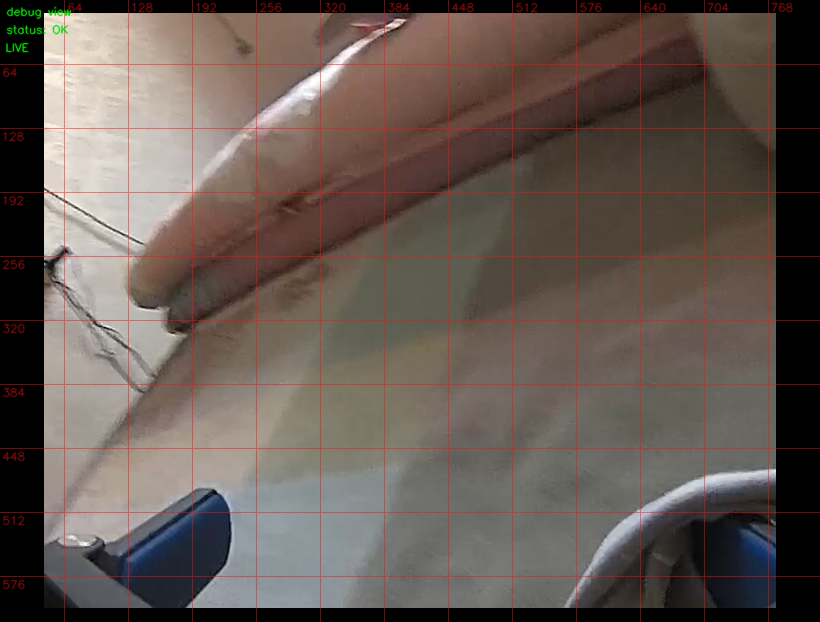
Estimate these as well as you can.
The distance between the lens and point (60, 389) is 145.0 cm.
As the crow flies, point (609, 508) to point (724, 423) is 6.2 cm.
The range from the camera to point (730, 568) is 11.4 cm.
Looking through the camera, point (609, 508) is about 28.6 cm away.
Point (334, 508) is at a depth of 42.6 cm.
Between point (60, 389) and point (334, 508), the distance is 126.4 cm.
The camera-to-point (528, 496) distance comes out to 32.5 cm.
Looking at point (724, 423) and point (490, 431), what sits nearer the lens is point (724, 423).
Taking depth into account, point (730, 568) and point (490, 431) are 27.3 cm apart.
